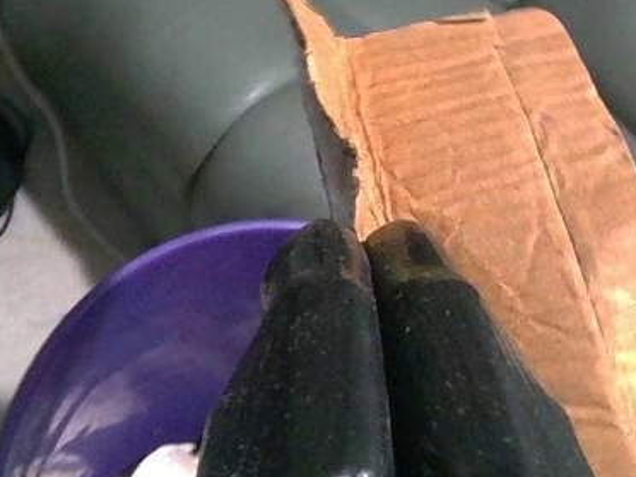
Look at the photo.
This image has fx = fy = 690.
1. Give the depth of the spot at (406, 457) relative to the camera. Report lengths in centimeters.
6.2 cm.
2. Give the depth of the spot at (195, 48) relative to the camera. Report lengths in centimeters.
62.7 cm.
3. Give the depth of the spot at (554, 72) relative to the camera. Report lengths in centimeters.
16.4 cm.
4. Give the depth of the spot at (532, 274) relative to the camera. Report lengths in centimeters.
13.8 cm.
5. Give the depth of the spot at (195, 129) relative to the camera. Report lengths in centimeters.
62.8 cm.
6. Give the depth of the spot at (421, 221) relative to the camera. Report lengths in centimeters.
14.3 cm.
